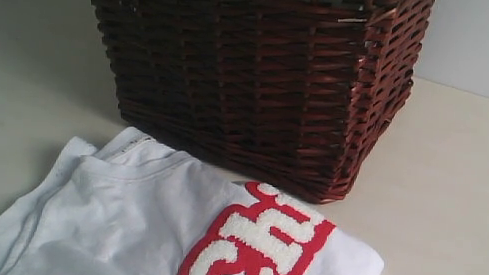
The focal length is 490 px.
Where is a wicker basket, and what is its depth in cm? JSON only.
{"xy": [276, 78], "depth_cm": 39.6}
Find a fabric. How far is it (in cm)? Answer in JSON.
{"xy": [145, 271], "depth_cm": 39.0}
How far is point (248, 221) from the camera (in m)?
0.39
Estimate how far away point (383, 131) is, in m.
0.55
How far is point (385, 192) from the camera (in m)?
0.50
